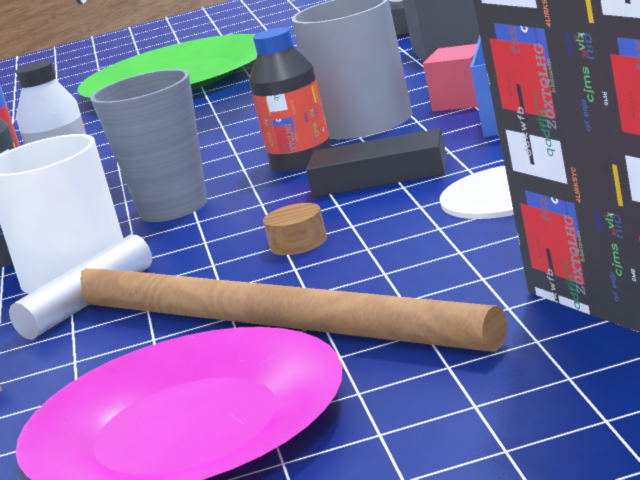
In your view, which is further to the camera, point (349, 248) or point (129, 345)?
point (349, 248)

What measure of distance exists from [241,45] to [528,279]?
81.4 centimetres

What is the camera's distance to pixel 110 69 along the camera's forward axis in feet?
5.246

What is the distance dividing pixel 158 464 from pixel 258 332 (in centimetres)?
12.5

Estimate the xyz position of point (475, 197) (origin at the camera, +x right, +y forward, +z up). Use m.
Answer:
(0.107, 0.990, 0.029)

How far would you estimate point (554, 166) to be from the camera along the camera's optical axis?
0.766 metres

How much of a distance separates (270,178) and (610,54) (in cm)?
49.1

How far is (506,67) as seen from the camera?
0.770m

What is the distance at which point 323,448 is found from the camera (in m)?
0.717

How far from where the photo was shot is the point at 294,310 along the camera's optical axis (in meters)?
0.842

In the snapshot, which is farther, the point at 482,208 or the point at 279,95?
the point at 279,95

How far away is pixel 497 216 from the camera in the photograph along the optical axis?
956 millimetres

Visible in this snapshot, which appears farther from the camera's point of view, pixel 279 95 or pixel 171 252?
pixel 279 95

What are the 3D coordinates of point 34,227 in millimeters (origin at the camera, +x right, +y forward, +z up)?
(-197, 992, 9)

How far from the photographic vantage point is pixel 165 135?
1.078 metres

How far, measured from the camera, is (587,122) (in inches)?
28.64

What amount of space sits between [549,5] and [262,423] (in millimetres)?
259
